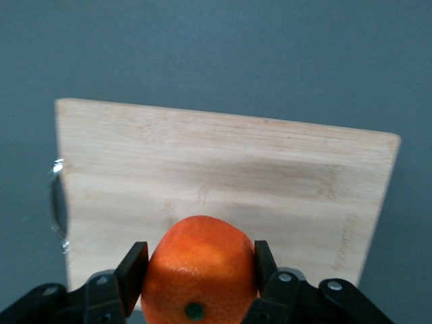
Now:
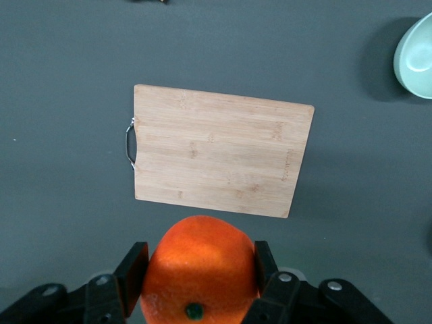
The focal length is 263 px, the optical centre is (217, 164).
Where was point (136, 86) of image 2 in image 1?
[60, 102]
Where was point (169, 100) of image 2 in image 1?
[122, 126]
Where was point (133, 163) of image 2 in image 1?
[63, 239]
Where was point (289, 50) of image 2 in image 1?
[352, 30]
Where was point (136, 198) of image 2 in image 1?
hidden
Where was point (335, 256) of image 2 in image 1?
out of view
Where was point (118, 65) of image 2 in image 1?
[28, 64]
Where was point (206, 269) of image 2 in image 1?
moved
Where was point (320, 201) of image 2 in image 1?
[400, 301]
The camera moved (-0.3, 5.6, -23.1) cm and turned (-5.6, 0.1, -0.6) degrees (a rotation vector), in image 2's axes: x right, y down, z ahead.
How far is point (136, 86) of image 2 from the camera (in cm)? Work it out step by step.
Match in image 1: (60, 102)
Lens distortion: small
Corrected for the turn = (60, 102) rotated by (5.6, -0.1, 0.6) degrees = (56, 72)
Parallax in x = 56 - 136 = -80 px
Pixels from centre = 56 - 217 = -161 px
Depth = (focal length * move right - pixels from centre * move ahead) / parallax = (263 * (-0.3) - (-161) * (-23.1)) / (-80) = (-78.9 - 3719.1) / (-80) = -3798 / (-80) = 47.5 cm
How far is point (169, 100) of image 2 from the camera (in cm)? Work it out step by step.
Match in image 1: (122, 126)
Lens distortion: small
Corrected for the turn = (122, 126) rotated by (5.6, -0.1, 0.6) degrees = (120, 98)
Parallax in x = 120 - 169 = -49 px
Pixels from centre = 120 - 217 = -97 px
Depth = (focal length * move right - pixels from centre * move ahead) / parallax = (263 * (-0.3) - (-97) * (-23.1)) / (-49) = (-78.9 - 2240.7) / (-49) = -2319.6 / (-49) = 47.3 cm
